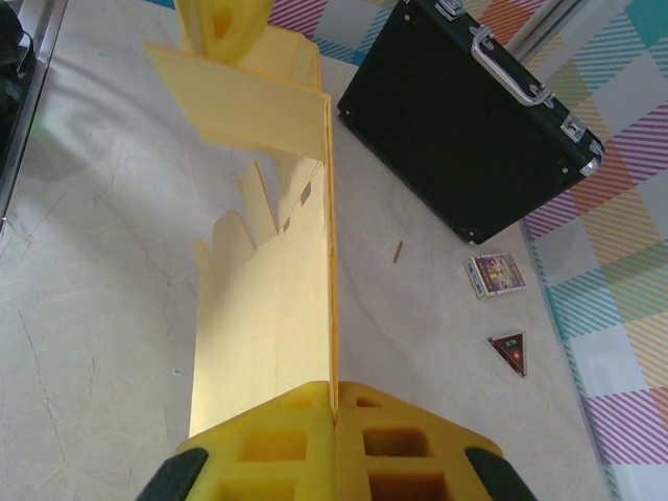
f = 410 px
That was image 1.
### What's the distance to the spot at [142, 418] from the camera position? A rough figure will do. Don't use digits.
Three hundred sixty millimetres

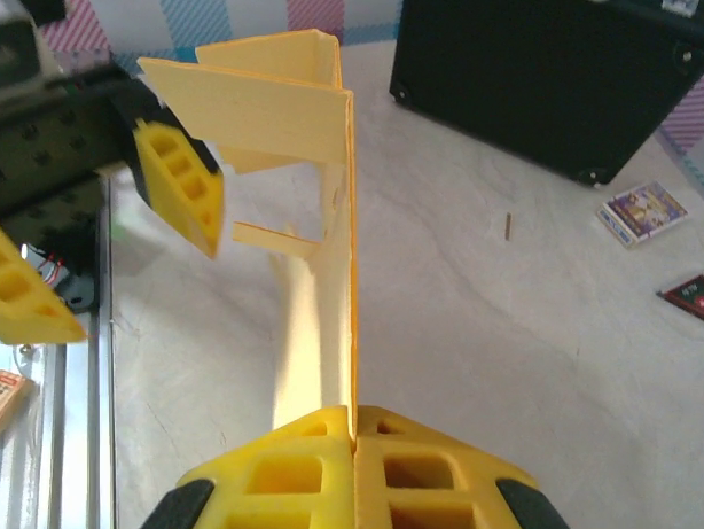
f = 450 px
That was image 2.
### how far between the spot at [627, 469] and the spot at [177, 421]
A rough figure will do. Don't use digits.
Four hundred seven millimetres

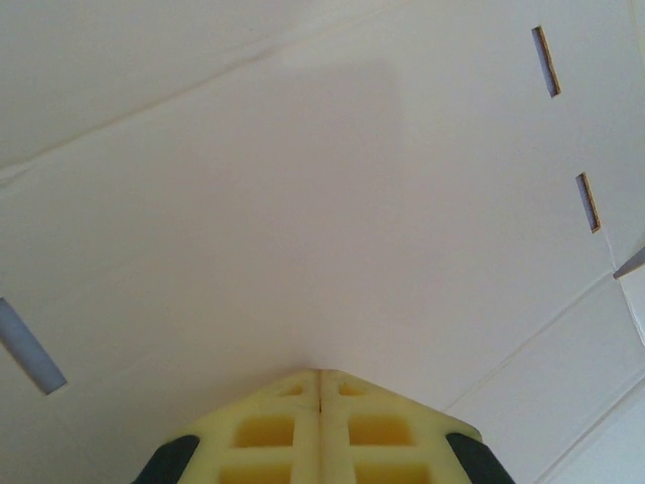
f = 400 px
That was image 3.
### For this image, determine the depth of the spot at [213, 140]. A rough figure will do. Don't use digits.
Eighty-three millimetres

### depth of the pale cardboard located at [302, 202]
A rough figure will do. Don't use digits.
Ninety-one millimetres

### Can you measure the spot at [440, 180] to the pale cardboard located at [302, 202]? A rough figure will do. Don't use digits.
Thirty-nine millimetres

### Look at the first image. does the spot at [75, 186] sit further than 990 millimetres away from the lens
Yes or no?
No

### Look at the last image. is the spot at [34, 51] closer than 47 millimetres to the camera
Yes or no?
No

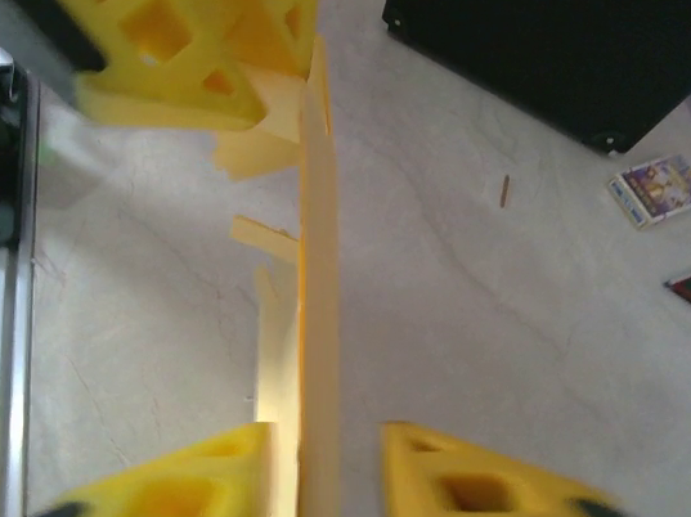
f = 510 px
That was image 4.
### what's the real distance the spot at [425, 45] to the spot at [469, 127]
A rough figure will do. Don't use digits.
One hundred six millimetres

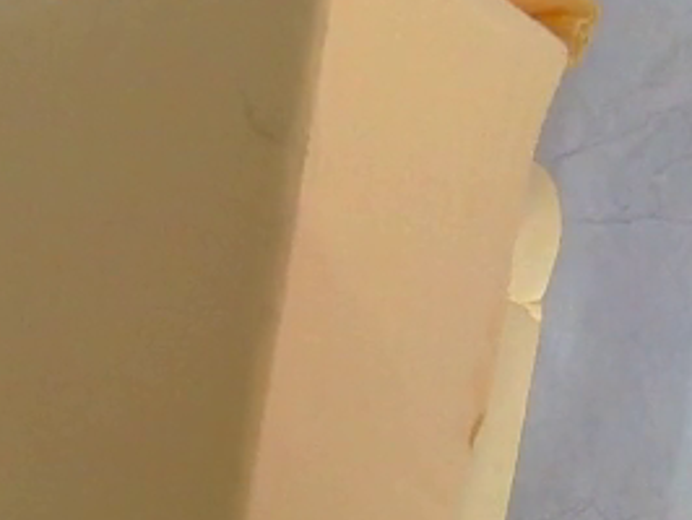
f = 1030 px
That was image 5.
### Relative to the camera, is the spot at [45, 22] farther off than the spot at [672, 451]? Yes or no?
No

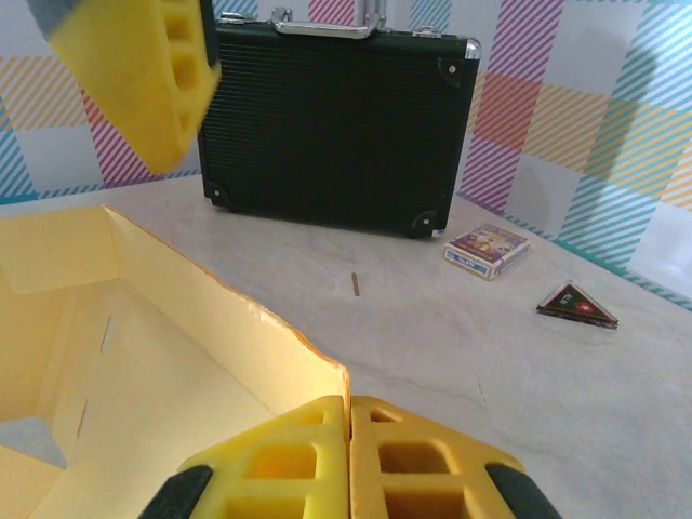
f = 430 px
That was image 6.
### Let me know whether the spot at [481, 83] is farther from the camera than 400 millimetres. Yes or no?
Yes

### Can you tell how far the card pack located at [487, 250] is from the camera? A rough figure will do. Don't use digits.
Four hundred fifty-four millimetres

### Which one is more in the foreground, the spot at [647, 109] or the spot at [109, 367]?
The spot at [109, 367]

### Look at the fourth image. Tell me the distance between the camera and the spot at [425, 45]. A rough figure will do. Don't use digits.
Five hundred fifty-eight millimetres

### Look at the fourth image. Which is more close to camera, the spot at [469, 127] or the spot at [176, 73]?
The spot at [176, 73]

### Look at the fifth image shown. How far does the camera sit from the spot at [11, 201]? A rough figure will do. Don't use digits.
One hundred millimetres

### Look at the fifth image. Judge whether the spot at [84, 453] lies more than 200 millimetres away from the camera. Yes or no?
No

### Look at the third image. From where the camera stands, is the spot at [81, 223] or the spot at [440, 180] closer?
The spot at [81, 223]

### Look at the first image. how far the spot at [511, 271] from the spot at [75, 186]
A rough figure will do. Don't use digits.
Five hundred seventy-nine millimetres

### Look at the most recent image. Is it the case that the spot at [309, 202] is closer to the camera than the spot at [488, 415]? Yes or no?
No

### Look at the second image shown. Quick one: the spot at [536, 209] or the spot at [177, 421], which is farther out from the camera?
The spot at [536, 209]

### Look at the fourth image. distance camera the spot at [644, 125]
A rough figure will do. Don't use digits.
Four hundred ninety-one millimetres

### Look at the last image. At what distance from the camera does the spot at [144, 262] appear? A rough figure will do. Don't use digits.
One hundred sixty-six millimetres

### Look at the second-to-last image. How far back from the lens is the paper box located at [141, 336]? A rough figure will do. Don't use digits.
Eighty-three millimetres

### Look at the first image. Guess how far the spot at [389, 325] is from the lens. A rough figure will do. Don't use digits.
Five hundred seven millimetres

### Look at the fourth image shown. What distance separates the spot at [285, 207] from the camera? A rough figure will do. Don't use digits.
Four hundred sixty-eight millimetres

